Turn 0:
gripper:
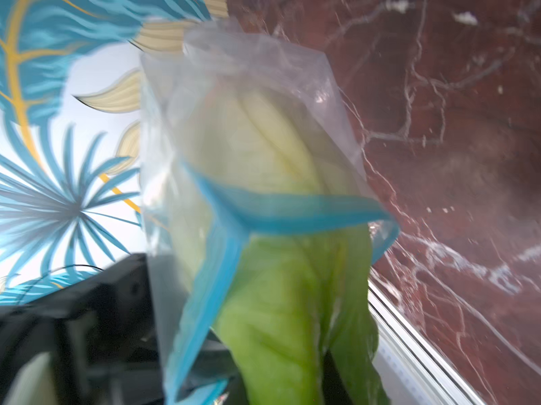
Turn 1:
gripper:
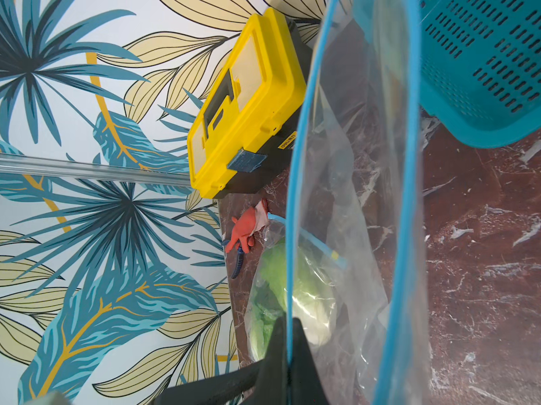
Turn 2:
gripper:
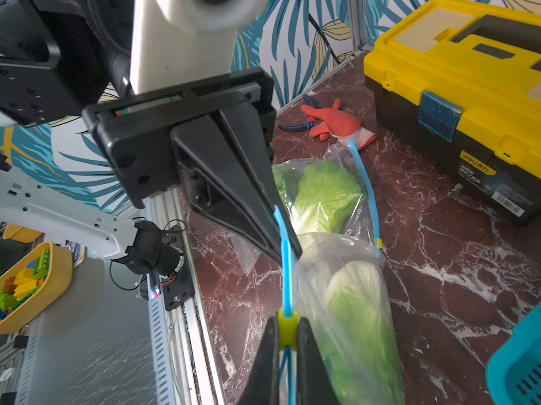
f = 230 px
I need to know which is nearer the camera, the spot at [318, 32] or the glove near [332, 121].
the glove near [332, 121]
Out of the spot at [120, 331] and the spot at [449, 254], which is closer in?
the spot at [449, 254]
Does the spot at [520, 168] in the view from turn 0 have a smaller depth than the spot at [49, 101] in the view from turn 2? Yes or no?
yes
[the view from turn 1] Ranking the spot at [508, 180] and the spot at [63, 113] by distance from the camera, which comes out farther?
the spot at [63, 113]
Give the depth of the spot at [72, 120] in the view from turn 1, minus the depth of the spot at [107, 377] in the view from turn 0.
46.1cm
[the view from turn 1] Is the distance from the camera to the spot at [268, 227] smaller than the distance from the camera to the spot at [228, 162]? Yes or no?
no
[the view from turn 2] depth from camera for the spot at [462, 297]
32.2cm
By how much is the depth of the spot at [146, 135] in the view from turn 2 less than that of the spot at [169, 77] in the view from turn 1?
41.0cm
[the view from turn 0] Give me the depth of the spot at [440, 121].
17.0cm
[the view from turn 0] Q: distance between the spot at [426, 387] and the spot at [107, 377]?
13.2cm
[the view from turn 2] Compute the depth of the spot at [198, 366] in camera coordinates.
44.6cm
